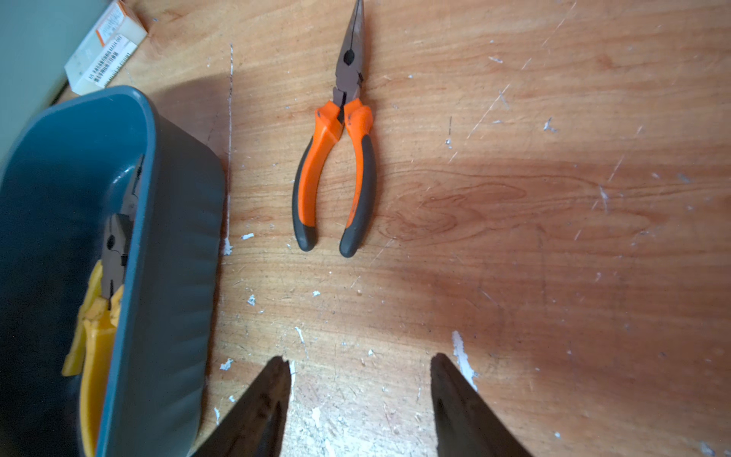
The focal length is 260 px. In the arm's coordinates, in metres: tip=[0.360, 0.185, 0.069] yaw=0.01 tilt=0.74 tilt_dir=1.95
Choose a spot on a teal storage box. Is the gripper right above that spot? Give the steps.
Teal storage box: at (67, 173)
Where the gripper would land: (390, 340)
Gap right in the image ≈ -0.277 m
Gap up in the image ≈ 0.114 m
Image right, in the arm's axes = (cos(yaw), sin(yaw)) = (cos(0.01), sin(0.01)) = (1.000, 0.010)
Image up, in the arm's axes = (-sin(yaw), cos(yaw)) = (-0.010, 1.000)
Move = gap right · image right + gap up · image up = -0.277 · (1.000, 0.010) + 0.114 · (-0.010, 1.000) = (-0.278, 0.111) m
New position = tip + move = (0.360, 0.185) + (-0.278, 0.111) = (0.082, 0.296) m
Distance to move = √((-0.278)² + 0.111²) = 0.299 m
Lined up (within 0.02 m)? 0.299 ≥ 0.02, so no
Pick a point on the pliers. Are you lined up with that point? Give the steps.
Pliers: at (346, 110)
Where the gripper would land: (390, 340)
Gap right in the image ≈ -0.022 m
Gap up in the image ≈ 0.129 m
Image right, in the arm's axes = (cos(yaw), sin(yaw)) = (cos(0.01), sin(0.01)) = (1.000, 0.010)
Image up, in the arm's axes = (-sin(yaw), cos(yaw)) = (-0.010, 1.000)
Move = gap right · image right + gap up · image up = -0.022 · (1.000, 0.010) + 0.129 · (-0.010, 1.000) = (-0.023, 0.129) m
New position = tip + move = (0.360, 0.185) + (-0.023, 0.129) = (0.337, 0.314) m
Distance to move = √((-0.023)² + 0.129²) = 0.131 m
Lined up (within 0.02 m)? 0.131 ≥ 0.02, so no
